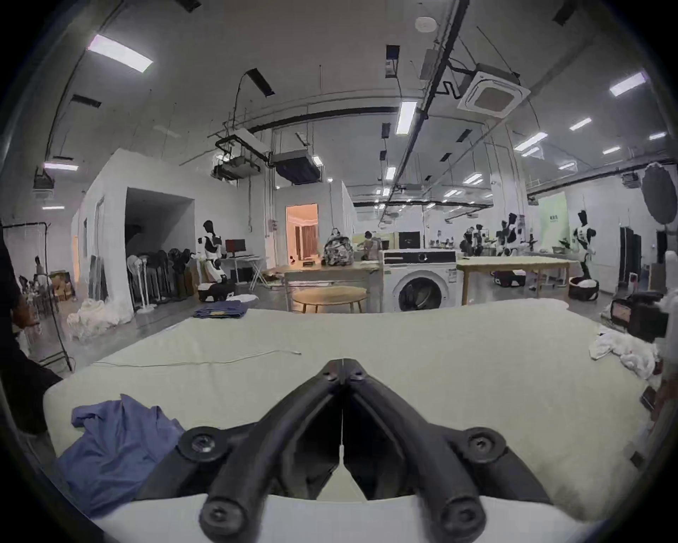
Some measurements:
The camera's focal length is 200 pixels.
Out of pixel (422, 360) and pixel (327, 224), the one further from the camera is pixel (327, 224).
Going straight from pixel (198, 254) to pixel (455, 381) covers 402.9 cm.
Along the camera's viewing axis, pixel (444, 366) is 46.6 cm out.
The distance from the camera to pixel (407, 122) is 321.6 cm.
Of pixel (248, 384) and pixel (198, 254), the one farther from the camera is pixel (198, 254).
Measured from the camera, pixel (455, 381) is 39.4 cm away.
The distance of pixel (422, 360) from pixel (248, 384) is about 47.9 cm.
